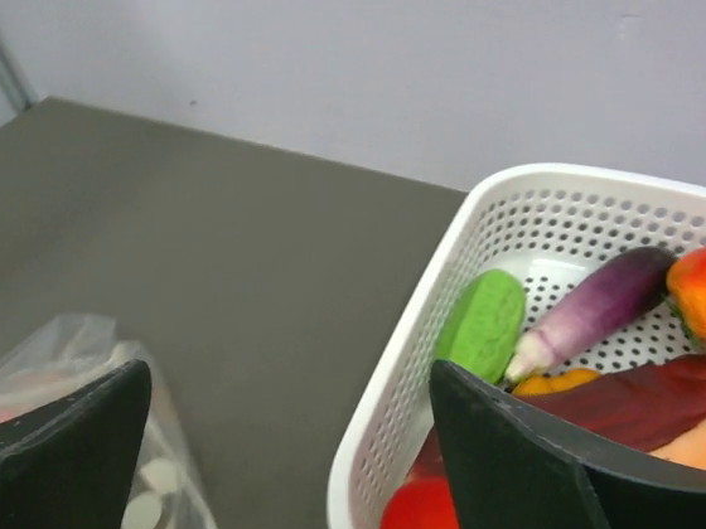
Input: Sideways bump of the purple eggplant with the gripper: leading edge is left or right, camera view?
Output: right
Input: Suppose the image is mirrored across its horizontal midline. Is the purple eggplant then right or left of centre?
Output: right
